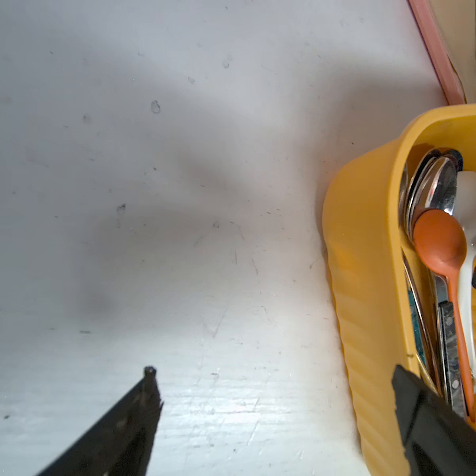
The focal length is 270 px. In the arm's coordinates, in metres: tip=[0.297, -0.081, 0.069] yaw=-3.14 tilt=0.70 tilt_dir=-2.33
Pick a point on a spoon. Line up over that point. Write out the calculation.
Spoon: at (438, 233)
Spot straight below the gripper: (223, 334)
Offset right in the image ~ 0.146 m
Offset up in the image ~ 0.052 m
Image right, in the arm's axes = (cos(yaw), sin(yaw)) = (cos(-3.14), sin(-3.14)) = (-1.000, -0.002)
Image up, in the arm's axes = (-sin(yaw), cos(yaw)) = (0.002, -1.000)
Move = offset right * image right + offset up * image up = 0.146 * (-1.000, -0.002) + 0.052 * (0.002, -1.000) = (-0.146, -0.052) m
New position = tip + move = (0.297, -0.081) + (-0.146, -0.052) = (0.151, -0.133) m
Distance to move = sqrt((-0.146)**2 + (-0.052)**2) = 0.155 m
Lined up to begin with (within 0.02 m)? 0.155 >= 0.02, so no
